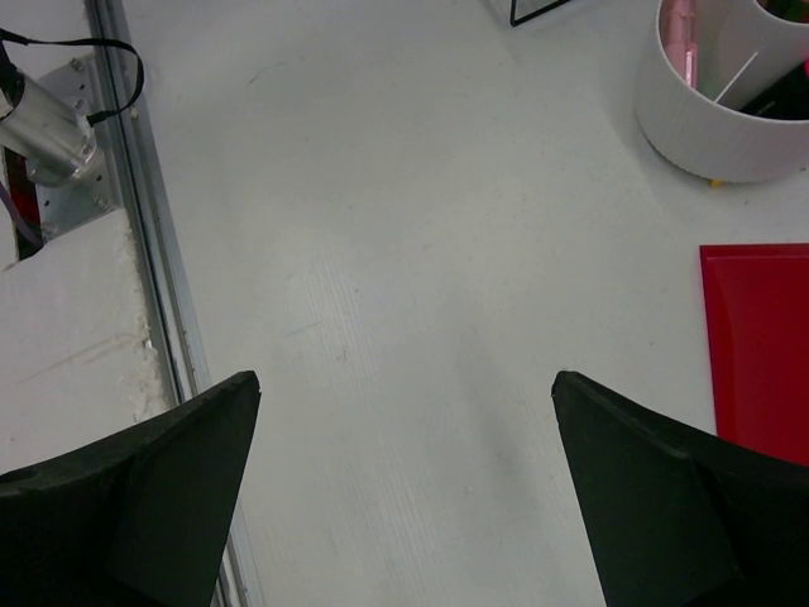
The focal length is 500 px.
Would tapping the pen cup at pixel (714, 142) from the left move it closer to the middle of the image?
No
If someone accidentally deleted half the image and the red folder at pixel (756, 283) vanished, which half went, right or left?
Right
